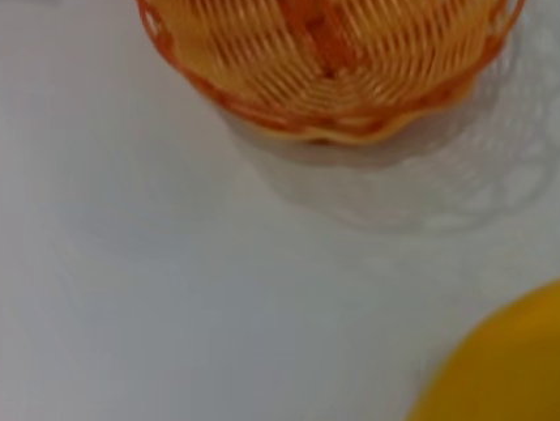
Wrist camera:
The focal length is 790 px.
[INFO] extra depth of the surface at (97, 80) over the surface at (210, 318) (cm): 5.4
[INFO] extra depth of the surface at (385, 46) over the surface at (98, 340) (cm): 3.8
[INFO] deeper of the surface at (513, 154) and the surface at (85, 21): surface at (85, 21)
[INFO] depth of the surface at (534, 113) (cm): 25.7
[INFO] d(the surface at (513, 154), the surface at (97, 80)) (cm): 14.7
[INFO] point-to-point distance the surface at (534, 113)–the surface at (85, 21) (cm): 16.8
